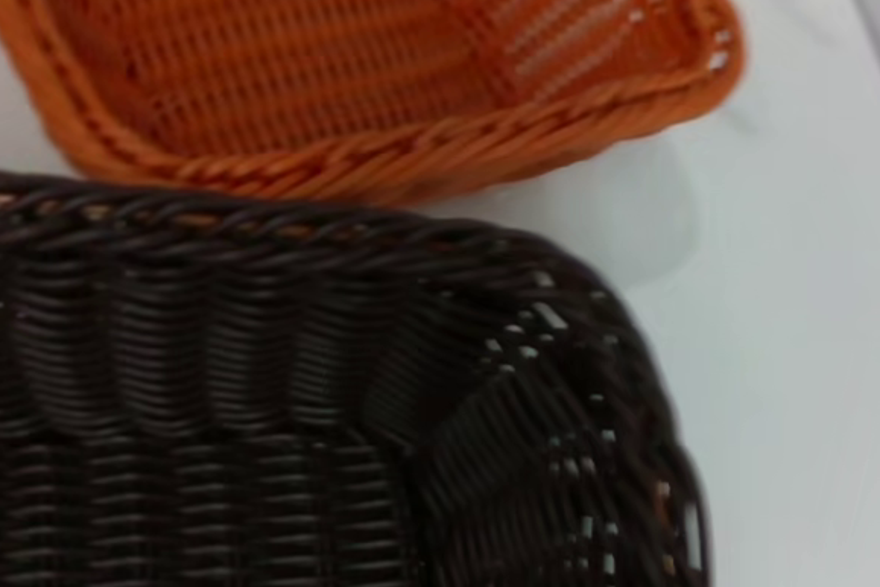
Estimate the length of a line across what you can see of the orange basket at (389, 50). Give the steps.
Actual size: about 19.7 cm
Edge pixels: (23, 82), (737, 82)
Apparent size = 737 - 23 = 714 px
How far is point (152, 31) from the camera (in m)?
0.302
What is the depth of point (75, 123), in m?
0.212
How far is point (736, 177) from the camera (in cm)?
37.3
